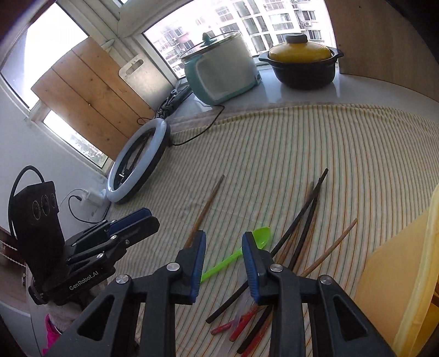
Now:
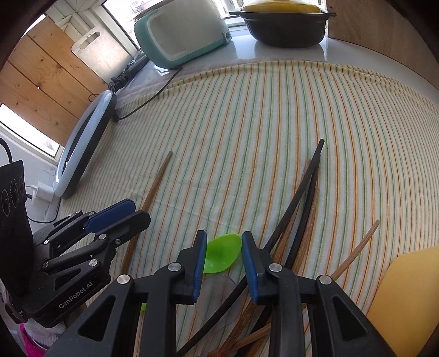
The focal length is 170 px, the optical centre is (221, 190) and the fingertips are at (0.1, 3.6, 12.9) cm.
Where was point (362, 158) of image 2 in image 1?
[353, 178]
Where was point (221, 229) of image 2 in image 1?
[258, 225]
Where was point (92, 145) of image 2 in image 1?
[153, 163]
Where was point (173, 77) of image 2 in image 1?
[218, 115]
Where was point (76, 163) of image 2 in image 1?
[139, 177]
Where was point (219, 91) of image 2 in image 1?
[255, 131]
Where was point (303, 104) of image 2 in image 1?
[314, 142]
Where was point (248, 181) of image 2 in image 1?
[276, 196]
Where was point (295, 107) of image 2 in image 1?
[308, 145]
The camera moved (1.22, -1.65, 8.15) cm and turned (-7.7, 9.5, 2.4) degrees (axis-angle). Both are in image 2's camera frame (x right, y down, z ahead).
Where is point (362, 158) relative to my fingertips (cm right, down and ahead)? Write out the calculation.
Same point in image 1: (353, 178)
Lens distortion: large, but it has little effect on this depth
With the camera's turn undone = (353, 178) rotated by (7.7, -9.5, -2.4) degrees = (314, 153)
Parallax in x = 314 − 362 = -48 px
Pixels from centre = 314 − 221 = 93 px
Depth = (focal length × move right − pixels from centre × move ahead) / parallax = (170 × 1.22 − 93 × 8.15) / (-48) = (207.4 − 757.95) / (-48) = -550.55 / (-48) = 11.5 cm
Right of the camera ≈ 13.2 cm
Down from the camera ≈ -2.9 cm
Offset = (right, down, depth) − fingertips = (13.2, -2.9, 11.5) − (0.1, 3.6, 12.9) = (13.1, -6.5, -1.4) cm
Between the fingers? no
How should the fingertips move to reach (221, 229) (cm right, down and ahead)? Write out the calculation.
Same point in image 1: (258, 225)
Lens distortion: small
With the camera's turn undone = (258, 225) rotated by (7.7, -9.5, -2.4) degrees = (230, 200)
Parallax in y = 200 − 229 = -29 px
Pixels from centre = 200 − 190 = 10 px
Depth = (focal length × move down − pixels from centre × move ahead) / parallax = (170 × (-1.65) − 10 × 8.15) / (-29) = (-280.5 − 81.5) / (-29) = -362 / (-29) = 12.5 cm
Right of the camera = (x − centre x) × depth / focal length = (221 − 221) × 12.5 / 170 = 0.0 cm
Down from the camera = (y − centre y) × depth / focal length = (229 − 190) × 12.5 / 170 = 2.9 cm
Offset = (right, down, depth) − fingertips = (0.0, 2.9, 12.5) − (0.1, 3.6, 12.9) = (-0.1, -0.7, -0.4) cm
Between the fingers? yes
